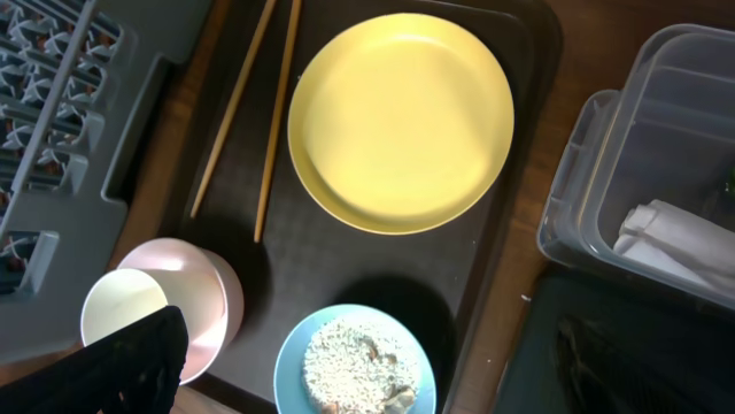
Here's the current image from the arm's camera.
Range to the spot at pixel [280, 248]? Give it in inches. Depth: 13.2 in.
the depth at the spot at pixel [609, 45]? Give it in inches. It's 11.5 in away.
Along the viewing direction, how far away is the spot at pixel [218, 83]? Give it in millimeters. 365 mm from the camera.
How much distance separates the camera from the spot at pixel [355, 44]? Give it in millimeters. Around 327 mm.
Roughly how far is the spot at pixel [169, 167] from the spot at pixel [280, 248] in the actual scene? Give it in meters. About 0.147 m apart.
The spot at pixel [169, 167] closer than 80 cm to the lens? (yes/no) yes
